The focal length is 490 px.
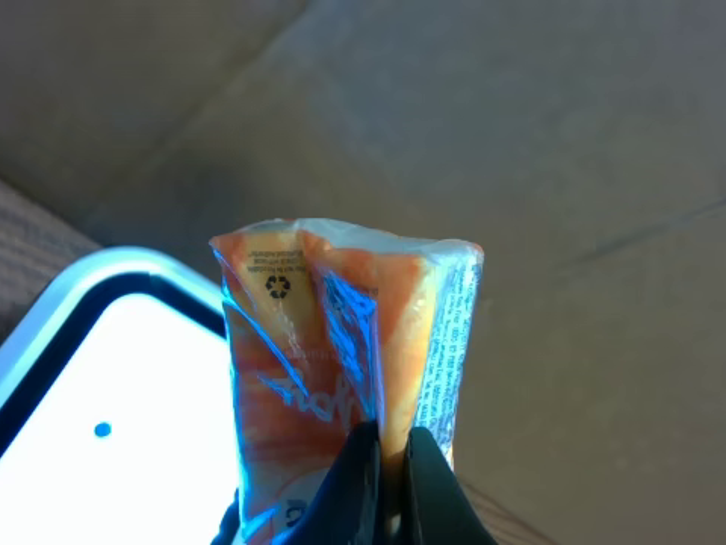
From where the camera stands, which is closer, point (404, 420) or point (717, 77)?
point (404, 420)

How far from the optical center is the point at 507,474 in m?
0.355

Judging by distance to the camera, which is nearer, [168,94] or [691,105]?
[691,105]

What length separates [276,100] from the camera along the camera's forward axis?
0.580ft

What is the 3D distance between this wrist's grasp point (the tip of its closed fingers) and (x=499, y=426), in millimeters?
239

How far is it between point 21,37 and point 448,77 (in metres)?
0.147

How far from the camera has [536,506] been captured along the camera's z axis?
38.7 centimetres

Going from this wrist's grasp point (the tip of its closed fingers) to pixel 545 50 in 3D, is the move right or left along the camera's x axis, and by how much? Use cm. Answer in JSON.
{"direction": "right", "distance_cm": 5.1}

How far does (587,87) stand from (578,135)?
17mm

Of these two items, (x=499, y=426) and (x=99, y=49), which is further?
(x=499, y=426)

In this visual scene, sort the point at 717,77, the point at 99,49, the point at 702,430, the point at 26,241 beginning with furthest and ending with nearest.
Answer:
the point at 702,430
the point at 26,241
the point at 99,49
the point at 717,77

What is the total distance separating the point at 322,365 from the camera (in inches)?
3.96

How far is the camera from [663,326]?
0.225 m

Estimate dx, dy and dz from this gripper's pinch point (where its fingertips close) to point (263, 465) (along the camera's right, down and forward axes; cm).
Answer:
(-2.7, 0.6, 1.0)

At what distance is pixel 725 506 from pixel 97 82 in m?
0.464

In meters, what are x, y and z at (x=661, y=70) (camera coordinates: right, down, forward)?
(0.094, -0.064, 0.147)

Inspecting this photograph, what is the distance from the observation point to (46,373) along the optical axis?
0.398 ft

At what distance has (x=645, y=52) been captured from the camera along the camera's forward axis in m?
0.144

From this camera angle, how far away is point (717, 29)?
13.6 centimetres

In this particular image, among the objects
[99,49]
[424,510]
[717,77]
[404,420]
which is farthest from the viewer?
[99,49]

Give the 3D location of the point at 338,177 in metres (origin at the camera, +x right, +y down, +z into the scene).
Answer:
(-0.009, -0.037, 0.195)

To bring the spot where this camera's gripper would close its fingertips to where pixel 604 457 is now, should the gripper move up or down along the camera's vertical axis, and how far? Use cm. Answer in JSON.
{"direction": "down", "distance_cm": 9.1}

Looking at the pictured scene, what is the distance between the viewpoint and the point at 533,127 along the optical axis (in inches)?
6.58

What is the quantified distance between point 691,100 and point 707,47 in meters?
0.017

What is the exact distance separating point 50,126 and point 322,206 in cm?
11.0

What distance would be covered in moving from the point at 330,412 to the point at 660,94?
14.4 centimetres

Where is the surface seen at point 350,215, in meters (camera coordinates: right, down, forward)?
(-0.005, -0.024, 0.207)
